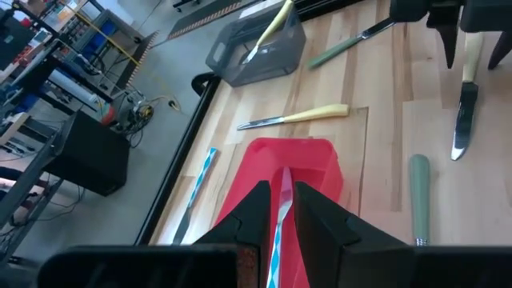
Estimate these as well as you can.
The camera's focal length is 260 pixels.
end effector lateral offset to the glossy red bin at (320, 163) (m; count right as positive): 0.07
TCP approach distance the glossy red bin at (320, 163) (m): 0.22
hand-cam up/down offset from the gripper's centerline to the blue-handled utensil at (280, 216) (m; count up as positive): -0.14
the blue-handled utensil at (280, 216) offset from the fingertips along pointing direction (m): 0.18
